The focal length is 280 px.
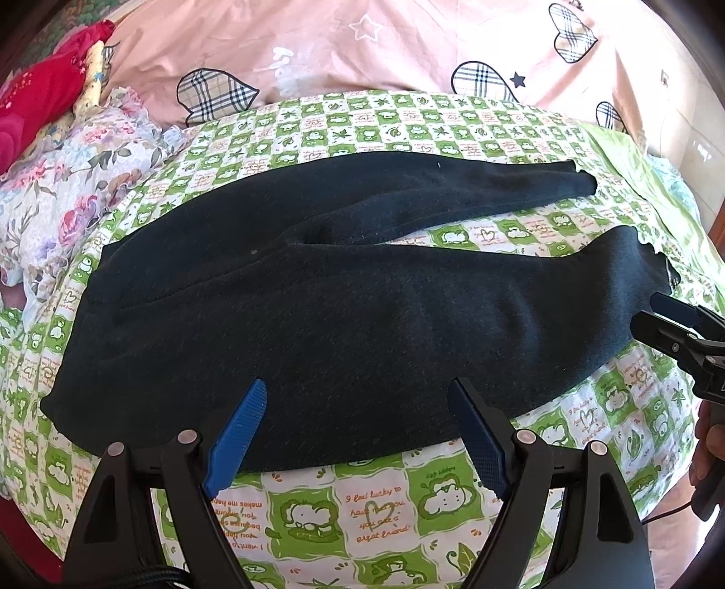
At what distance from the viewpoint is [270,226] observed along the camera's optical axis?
24.0 centimetres

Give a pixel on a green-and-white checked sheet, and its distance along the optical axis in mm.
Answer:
(375, 507), 123 mm

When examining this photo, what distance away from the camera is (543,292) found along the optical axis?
20.0 cm

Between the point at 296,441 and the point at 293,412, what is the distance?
0.71 inches

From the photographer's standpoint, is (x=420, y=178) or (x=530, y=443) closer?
(x=530, y=443)

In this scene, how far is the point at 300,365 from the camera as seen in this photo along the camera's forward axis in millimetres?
168

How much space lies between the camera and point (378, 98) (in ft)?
1.317

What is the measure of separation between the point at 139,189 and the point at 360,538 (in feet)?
1.668

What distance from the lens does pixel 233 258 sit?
0.224m

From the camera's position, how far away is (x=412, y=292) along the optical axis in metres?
0.199

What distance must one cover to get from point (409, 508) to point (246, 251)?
22.8 centimetres

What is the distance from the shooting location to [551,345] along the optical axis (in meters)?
0.171

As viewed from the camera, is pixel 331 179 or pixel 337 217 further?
pixel 331 179

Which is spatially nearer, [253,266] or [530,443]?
[530,443]

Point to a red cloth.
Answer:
[41,99]

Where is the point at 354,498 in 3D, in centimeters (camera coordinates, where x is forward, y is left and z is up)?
(12.7, 0.1, -10.7)

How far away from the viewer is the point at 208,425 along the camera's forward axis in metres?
0.075

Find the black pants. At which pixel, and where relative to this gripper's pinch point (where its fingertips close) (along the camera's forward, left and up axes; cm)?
(316, 308), offset (6.0, 2.7, 3.1)

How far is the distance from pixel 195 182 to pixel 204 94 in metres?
0.262

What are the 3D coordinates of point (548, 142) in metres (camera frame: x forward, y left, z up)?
(0.376, -0.370, 0.312)

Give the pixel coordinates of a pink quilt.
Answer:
(408, 49)
